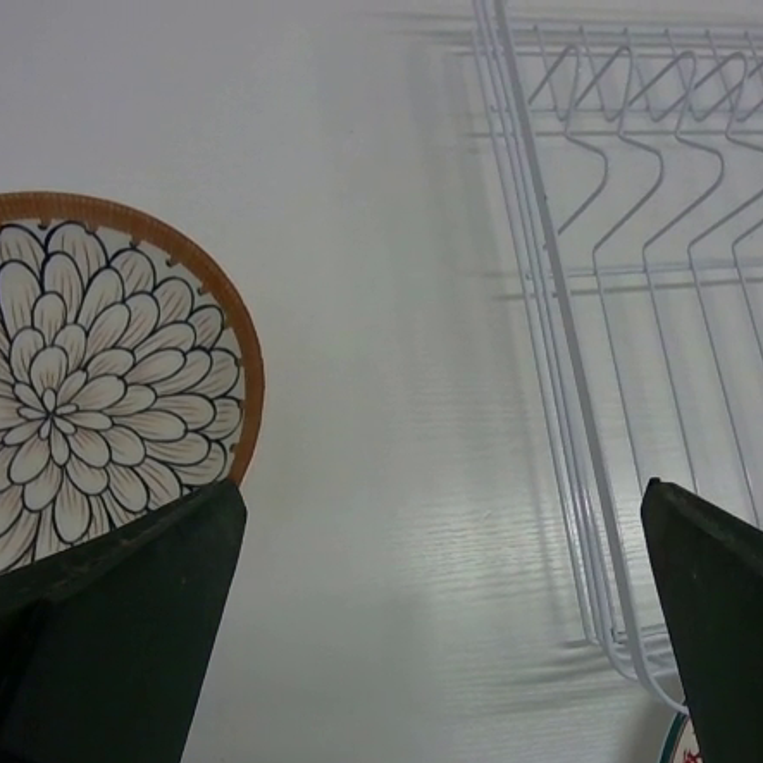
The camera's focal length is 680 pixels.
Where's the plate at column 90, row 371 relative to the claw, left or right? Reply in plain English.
With respect to the fingers, the plate at column 90, row 371 is located on the left.

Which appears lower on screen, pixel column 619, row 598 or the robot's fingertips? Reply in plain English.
In the image, pixel column 619, row 598 appears lower than the robot's fingertips.

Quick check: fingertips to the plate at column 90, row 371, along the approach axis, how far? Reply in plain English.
The along-axis distance from the fingertips to the plate at column 90, row 371 works out to 14.6cm.

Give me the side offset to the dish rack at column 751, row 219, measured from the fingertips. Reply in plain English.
The lateral move that lines the hand up with the dish rack is 19.2cm right.

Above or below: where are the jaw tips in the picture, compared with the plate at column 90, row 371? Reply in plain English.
In the picture, the jaw tips are below the plate at column 90, row 371.

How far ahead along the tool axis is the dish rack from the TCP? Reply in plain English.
Only counting the approach direction, the dish rack is forward of the fingertip plane by 29.3cm.

